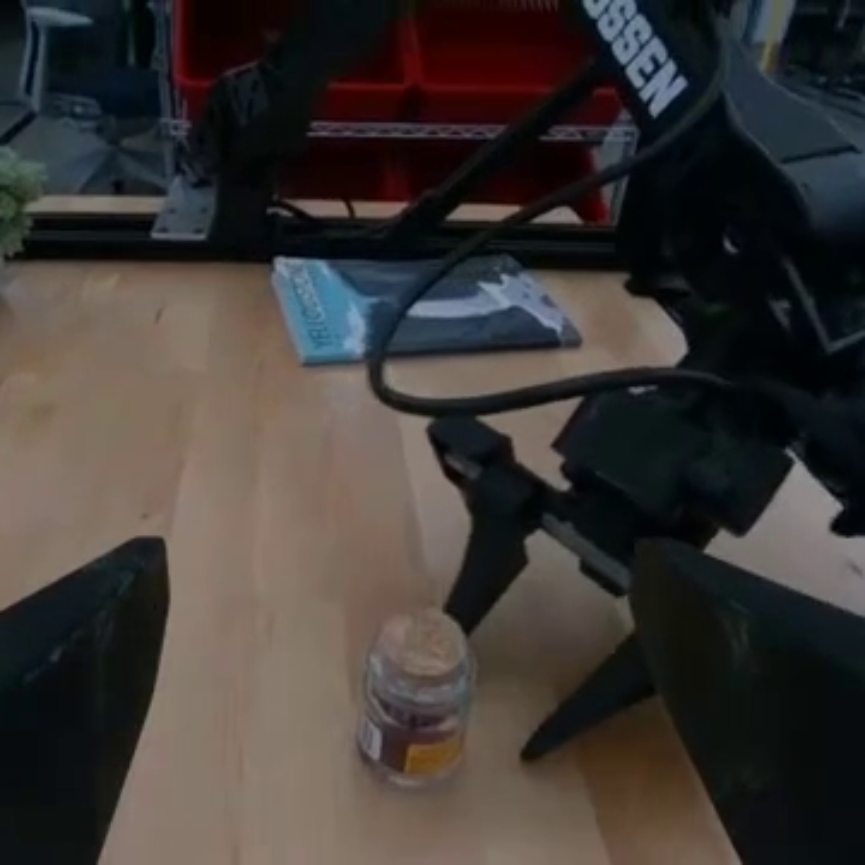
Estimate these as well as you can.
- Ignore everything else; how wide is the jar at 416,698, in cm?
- Approximately 4 centimeters
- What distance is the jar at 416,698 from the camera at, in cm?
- Approximately 26 centimeters
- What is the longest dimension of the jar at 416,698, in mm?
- Approximately 63 millimeters
